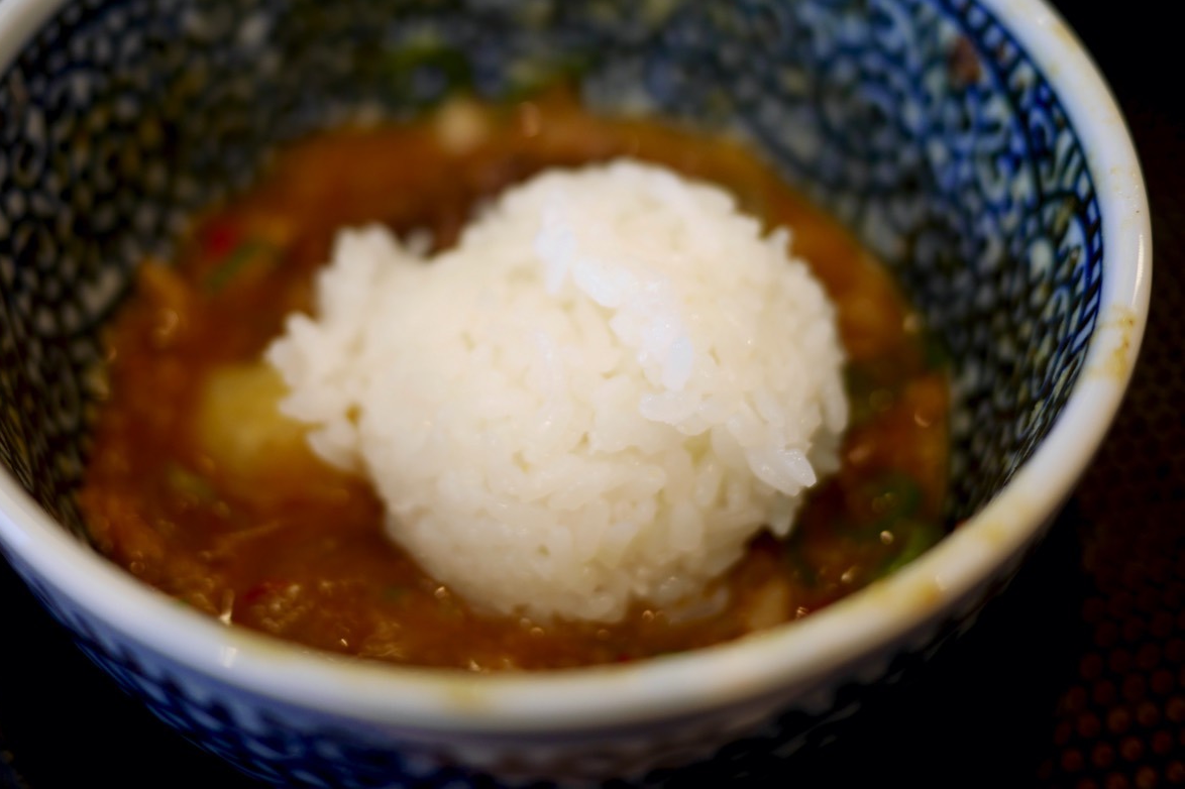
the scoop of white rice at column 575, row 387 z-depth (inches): 7.1
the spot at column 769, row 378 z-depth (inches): 7.1
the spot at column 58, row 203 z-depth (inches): 7.5
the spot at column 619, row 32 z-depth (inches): 8.8
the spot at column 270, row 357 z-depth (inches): 7.8
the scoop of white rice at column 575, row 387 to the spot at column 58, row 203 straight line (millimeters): 59
